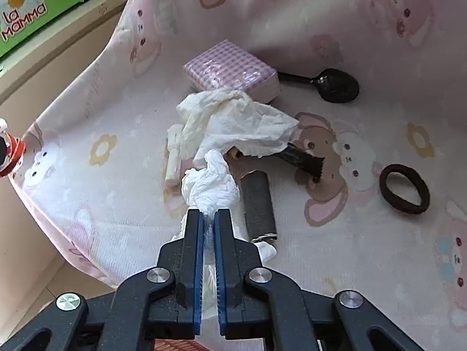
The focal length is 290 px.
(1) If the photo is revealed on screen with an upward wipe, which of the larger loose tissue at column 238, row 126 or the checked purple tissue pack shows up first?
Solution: The larger loose tissue.
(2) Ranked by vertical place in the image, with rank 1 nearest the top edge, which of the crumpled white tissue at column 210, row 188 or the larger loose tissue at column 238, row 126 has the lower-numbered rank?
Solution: The larger loose tissue.
